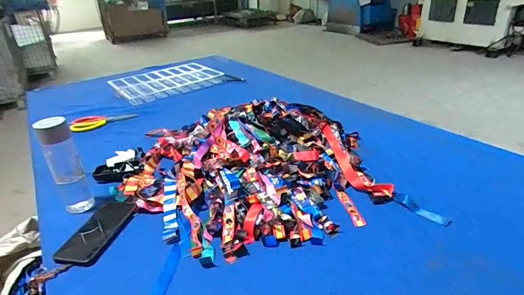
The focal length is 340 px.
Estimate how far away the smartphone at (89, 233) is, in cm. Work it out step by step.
Edges: (128, 201), (68, 264)
True size across the view ~ 16.5 cm
Size in pixels = sqrt((128 - 68)**2 + (264 - 201)**2) = 87 px
Depth = focal length * true size / size in pixels = 340 * 16.5 / 87 = 64.5 cm
